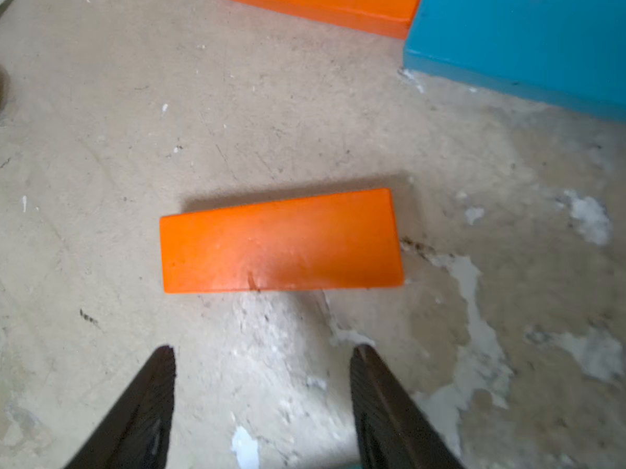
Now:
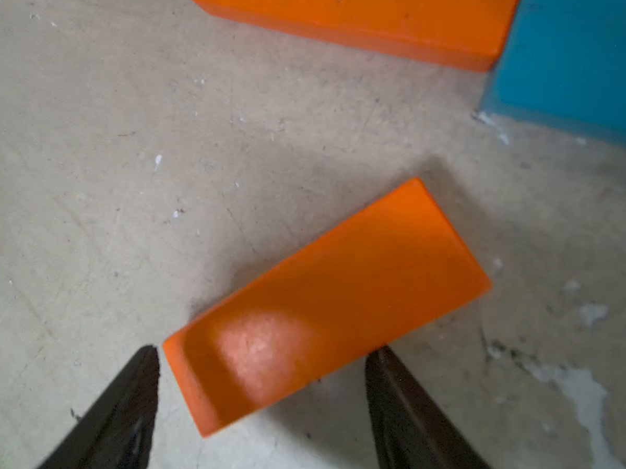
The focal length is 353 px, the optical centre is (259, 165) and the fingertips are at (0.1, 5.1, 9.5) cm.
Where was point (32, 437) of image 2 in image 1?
[46, 334]
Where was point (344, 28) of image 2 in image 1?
[307, 3]
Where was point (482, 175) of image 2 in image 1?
[403, 115]
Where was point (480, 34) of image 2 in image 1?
[398, 7]
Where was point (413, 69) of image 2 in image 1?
[359, 38]
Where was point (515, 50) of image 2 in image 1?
[421, 18]
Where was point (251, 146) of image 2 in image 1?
[237, 96]
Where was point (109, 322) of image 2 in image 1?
[117, 237]
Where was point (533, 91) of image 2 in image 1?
[430, 47]
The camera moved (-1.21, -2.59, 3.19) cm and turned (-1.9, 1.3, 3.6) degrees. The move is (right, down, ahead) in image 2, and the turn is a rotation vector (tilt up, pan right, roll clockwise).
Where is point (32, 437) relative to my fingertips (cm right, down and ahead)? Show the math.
Match in image 1: (46, 334)
Lens distortion: small
Corrected for the turn = (46, 334) rotated by (1.9, -1.3, -3.6) degrees = (49, 335)
Disparity in y = 335 - 437 = -102 px
Pixels from centre = 335 - 165 = 170 px
Depth = (focal length * move down - pixels from centre * move ahead) / disparity = (353 * (-2.59) - 170 * 3.19) / (-102) = (-914.27 - 542.3) / (-102) = -1456.57 / (-102) = 14.3 cm
Right of the camera ≈ -9.3 cm
Down from the camera ≈ 10.3 cm
Offset = (right, down, depth) - fingertips = (-9.3, 10.3, 14.3) - (0.1, 5.1, 9.5) = (-9.4, 5.2, 4.8) cm
Between the fingers? no
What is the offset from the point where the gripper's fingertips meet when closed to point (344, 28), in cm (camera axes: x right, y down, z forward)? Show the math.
Match in image 1: (307, 3)
Lens distortion: small
Corrected for the turn = (307, 3) rotated by (1.9, -1.3, -3.6) degrees = (289, -13)
Disparity in x = 289 - 344 = -55 px
Pixels from centre = 289 - 259 = 30 px
Depth = (focal length * move right - pixels from centre * move ahead) / disparity = (353 * (-1.21) - 30 * 3.19) / (-55) = (-427.13 - 95.7) / (-55) = -522.83 / (-55) = 9.5 cm
Right of the camera ≈ 2.3 cm
Down from the camera ≈ -3.4 cm
Offset = (right, down, depth) - fingertips = (2.3, -3.4, 9.5) - (0.1, 5.1, 9.5) = (2.2, -8.5, 0.0) cm
Between the fingers? no
